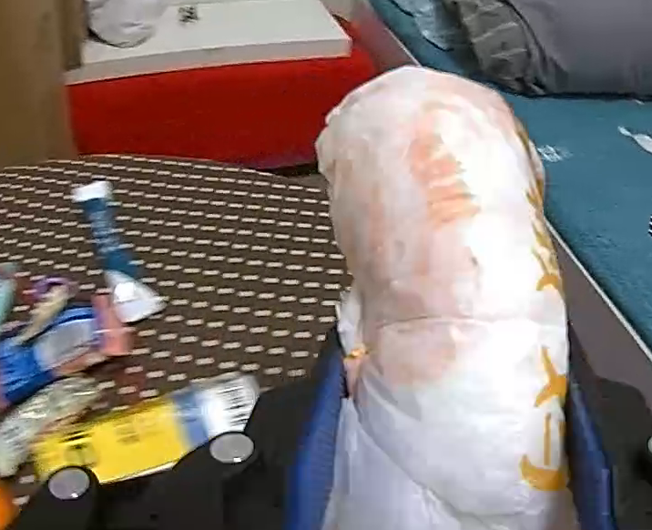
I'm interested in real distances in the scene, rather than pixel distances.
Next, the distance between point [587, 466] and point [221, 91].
Approximately 123.1 cm.
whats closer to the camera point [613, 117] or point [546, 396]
Point [546, 396].
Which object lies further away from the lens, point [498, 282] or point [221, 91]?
Point [221, 91].
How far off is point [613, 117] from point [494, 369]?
Approximately 115.7 cm.
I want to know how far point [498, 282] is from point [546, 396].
Approximately 2.4 cm.
